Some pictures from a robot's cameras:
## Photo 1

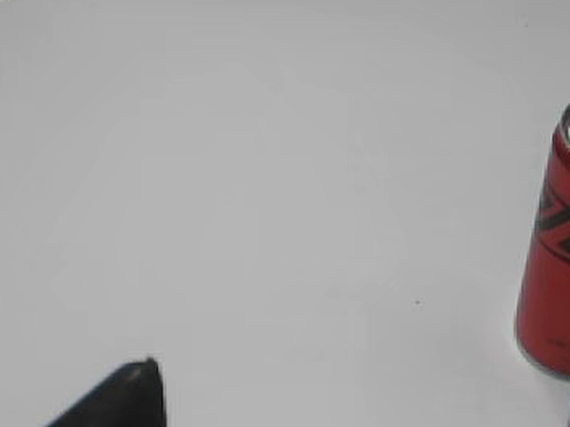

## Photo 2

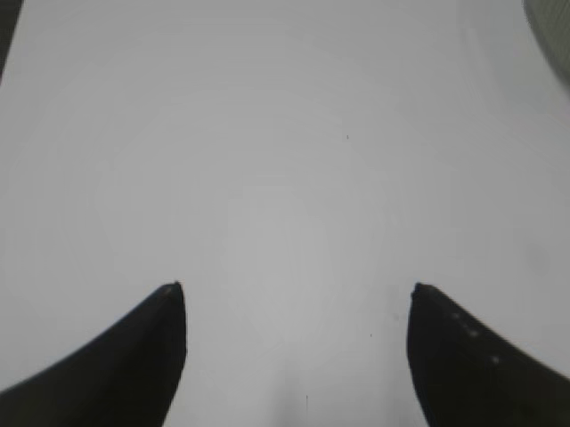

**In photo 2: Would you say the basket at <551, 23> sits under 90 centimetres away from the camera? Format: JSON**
{"answer": true}

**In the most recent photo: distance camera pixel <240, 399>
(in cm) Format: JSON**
{"answer_cm": 29.8}

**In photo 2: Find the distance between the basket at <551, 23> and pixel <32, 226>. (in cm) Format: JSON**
{"answer_cm": 48.4}

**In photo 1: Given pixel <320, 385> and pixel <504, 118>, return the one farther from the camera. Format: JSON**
{"answer": "pixel <504, 118>"}

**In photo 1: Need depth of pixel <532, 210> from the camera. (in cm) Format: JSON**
{"answer_cm": 48.1}

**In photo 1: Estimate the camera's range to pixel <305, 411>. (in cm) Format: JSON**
{"answer_cm": 38.9}

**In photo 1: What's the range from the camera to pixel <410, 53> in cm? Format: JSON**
{"answer_cm": 60.0}

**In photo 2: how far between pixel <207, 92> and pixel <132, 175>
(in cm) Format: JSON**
{"answer_cm": 10.3}

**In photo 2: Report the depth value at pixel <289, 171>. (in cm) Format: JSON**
{"answer_cm": 36.9}

